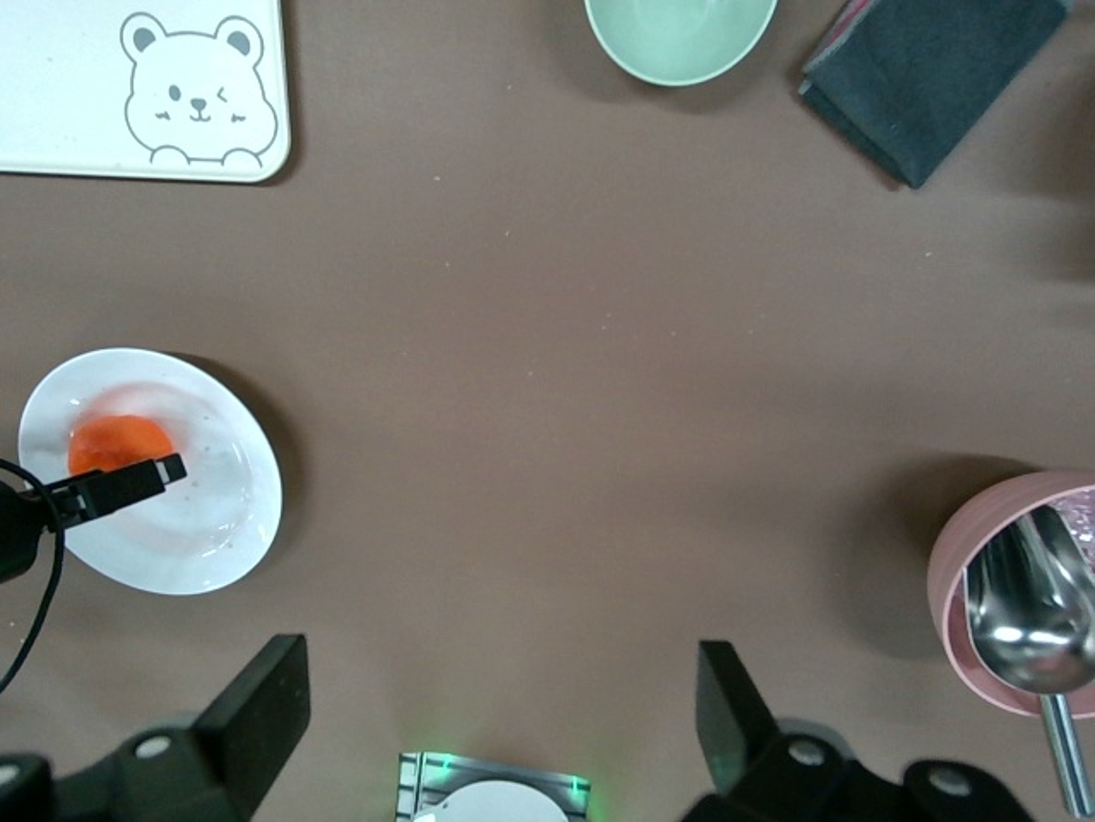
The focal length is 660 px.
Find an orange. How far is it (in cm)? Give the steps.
Position in the image: (108, 449)
Opposite edges: (68, 447), (172, 436)
Apparent span = sqrt((172 - 68)^2 + (447 - 436)^2) = 105 px
Actual span: about 8.6 cm
Depth = focal length * actual span / apparent span = 660 * 8.6 / 105 = 54.1 cm
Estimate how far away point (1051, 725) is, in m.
0.508
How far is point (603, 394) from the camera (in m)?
0.537
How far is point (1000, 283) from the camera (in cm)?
49.0
